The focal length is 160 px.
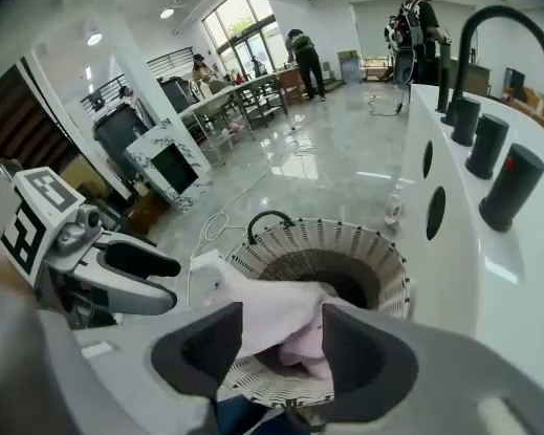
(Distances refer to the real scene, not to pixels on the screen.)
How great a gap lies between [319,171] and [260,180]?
51.2 centimetres

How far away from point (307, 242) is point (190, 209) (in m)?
1.44

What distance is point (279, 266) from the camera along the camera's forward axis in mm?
514

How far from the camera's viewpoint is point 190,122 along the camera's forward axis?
5.946ft

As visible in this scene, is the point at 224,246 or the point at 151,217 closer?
the point at 224,246

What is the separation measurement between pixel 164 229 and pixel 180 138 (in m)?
0.91

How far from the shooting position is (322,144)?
4.822 feet

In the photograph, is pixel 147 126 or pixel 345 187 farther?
pixel 147 126

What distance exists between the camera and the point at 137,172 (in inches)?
62.35

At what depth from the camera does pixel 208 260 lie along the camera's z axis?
3.116 feet

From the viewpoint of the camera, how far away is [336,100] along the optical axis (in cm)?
248.2

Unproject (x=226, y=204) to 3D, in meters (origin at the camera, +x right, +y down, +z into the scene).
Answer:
(-0.382, -0.108, 1.323)

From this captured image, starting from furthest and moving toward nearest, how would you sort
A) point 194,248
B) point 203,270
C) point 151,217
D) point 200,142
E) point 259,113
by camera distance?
point 259,113 > point 200,142 > point 151,217 > point 194,248 > point 203,270

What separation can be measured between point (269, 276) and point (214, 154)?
2.32m

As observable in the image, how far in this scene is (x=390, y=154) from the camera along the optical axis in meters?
1.03

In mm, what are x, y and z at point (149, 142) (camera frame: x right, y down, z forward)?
(-1042, -652, 1105)

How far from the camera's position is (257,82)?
6.649 ft
